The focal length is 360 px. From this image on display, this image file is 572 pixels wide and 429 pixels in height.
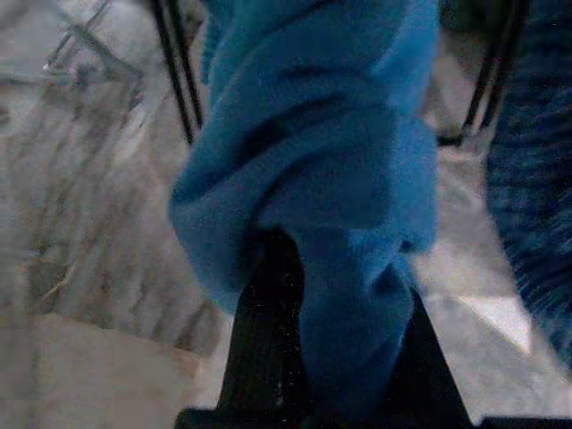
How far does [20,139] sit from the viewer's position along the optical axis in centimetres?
84.4

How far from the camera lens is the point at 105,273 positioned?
27.47 inches

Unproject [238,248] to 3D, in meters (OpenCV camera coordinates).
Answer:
(-0.010, 0.008, 0.075)

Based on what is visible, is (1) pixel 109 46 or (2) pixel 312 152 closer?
(2) pixel 312 152

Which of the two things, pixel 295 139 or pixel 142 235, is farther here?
pixel 142 235

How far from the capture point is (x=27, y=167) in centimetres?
81.3

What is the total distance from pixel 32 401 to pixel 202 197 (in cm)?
73.3

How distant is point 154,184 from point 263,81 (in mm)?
775

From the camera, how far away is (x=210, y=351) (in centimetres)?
63.1

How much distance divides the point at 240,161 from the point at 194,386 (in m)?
0.632

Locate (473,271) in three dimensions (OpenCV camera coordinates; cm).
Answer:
(35.8, 11.4, 69.2)

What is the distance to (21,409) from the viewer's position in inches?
23.44

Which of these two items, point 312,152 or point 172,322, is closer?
point 312,152

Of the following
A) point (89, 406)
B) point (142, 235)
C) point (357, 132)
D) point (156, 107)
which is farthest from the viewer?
point (156, 107)

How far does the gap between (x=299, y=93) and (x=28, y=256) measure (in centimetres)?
83.9

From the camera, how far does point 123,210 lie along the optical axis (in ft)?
2.493

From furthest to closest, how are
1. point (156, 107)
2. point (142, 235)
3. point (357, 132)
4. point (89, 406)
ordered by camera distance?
point (156, 107), point (142, 235), point (89, 406), point (357, 132)

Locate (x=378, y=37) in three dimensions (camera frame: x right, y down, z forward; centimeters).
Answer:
(1.6, -3.1, 6.5)

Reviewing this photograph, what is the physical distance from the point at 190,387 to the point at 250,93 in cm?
64.3

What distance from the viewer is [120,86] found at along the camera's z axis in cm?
90.7

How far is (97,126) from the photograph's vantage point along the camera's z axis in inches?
33.76

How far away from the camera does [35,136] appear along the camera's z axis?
84.8cm
